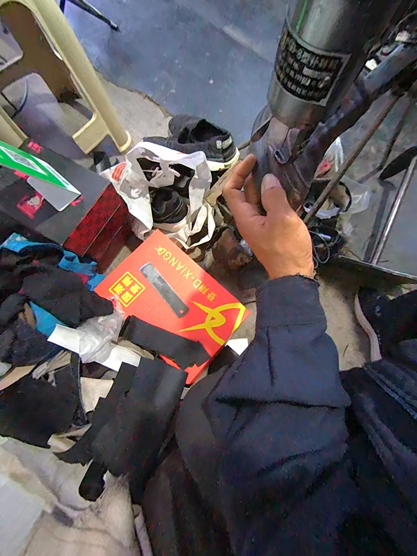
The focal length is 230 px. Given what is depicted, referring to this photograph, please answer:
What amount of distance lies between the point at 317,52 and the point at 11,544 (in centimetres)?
77.5

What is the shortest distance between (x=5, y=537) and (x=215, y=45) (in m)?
1.530

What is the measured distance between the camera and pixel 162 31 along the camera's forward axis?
88.9cm

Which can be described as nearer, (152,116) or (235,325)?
(235,325)

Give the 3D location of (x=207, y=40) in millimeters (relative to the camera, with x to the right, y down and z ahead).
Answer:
(-6, -947, 902)

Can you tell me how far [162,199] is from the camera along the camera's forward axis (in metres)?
0.669

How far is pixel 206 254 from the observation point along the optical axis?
0.710 meters

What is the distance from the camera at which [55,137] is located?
76.0 centimetres

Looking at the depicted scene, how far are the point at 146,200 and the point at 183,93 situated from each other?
563 millimetres

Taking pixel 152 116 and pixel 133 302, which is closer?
pixel 133 302

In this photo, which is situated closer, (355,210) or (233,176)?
(233,176)

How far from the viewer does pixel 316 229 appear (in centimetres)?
65.3

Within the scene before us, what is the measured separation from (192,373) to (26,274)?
40.0 cm

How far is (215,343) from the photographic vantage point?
0.525 meters

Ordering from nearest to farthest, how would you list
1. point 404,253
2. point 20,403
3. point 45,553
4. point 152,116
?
point 45,553, point 20,403, point 404,253, point 152,116

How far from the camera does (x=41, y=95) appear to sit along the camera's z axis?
0.781 meters

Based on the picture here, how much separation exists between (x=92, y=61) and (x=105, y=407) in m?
1.203

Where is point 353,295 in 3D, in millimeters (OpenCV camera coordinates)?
(440, 56, 687)

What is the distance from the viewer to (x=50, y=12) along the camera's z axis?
1.415ft

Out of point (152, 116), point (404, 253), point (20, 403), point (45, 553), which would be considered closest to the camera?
point (45, 553)

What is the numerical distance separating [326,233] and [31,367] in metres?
0.797

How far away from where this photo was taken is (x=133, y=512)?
14.80 inches

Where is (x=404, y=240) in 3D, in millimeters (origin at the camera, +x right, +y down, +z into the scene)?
(637, -119, 736)
